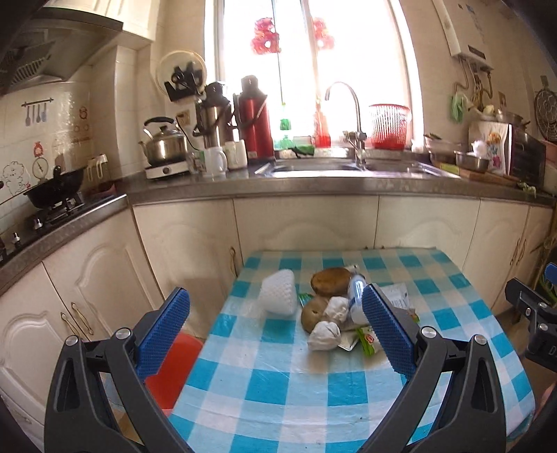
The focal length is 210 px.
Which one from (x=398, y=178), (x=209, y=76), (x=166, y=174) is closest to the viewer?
(x=398, y=178)

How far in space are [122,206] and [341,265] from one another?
72.5 cm

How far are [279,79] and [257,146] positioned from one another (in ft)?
1.64

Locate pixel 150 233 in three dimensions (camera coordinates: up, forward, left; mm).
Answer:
(-22, 693, 460)

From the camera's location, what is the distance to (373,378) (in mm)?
228

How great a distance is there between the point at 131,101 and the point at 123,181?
1.480 feet

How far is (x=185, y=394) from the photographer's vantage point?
8.58 inches

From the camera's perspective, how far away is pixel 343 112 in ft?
3.10

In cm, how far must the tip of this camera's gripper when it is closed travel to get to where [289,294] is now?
24.6

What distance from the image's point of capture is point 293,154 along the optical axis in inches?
38.92

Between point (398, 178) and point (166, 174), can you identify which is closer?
point (398, 178)

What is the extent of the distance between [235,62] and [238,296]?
1.25 meters

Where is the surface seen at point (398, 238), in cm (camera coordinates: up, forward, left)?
(-3.1, 56.0, -36.4)

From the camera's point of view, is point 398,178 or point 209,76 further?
point 209,76

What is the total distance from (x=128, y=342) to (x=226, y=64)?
1.37 meters

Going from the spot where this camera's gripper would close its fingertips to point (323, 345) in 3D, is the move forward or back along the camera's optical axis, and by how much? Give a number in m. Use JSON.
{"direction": "forward", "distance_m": 0.141}

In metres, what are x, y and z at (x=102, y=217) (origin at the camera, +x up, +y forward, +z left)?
(0.033, 0.514, 0.550)

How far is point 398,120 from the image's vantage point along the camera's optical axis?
2.609 feet

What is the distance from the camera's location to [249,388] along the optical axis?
9.36 inches

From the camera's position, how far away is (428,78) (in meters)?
0.70

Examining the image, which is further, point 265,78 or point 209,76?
point 265,78

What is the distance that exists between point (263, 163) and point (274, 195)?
0.36m

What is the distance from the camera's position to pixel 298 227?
23.38 inches

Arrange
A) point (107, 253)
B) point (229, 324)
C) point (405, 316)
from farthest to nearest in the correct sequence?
point (107, 253)
point (229, 324)
point (405, 316)

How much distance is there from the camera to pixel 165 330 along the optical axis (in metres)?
0.08

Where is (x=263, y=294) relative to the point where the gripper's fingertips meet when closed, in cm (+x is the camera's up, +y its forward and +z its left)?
(-8.6, 24.2, 2.1)

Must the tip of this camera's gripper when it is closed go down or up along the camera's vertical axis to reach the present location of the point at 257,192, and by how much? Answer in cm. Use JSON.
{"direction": "up", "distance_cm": 12.8}
